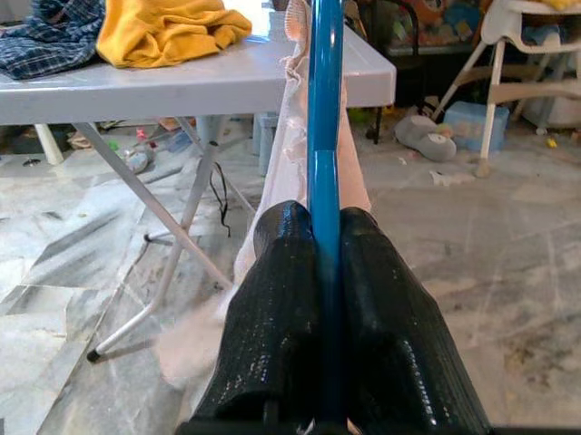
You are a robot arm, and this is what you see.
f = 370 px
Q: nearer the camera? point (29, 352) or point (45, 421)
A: point (45, 421)
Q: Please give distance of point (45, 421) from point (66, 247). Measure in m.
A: 0.694
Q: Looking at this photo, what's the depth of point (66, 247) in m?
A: 1.398
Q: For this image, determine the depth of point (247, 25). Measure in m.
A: 0.620
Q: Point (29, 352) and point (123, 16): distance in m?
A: 0.988
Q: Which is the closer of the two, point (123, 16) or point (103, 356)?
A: point (123, 16)
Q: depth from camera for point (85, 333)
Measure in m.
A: 1.075
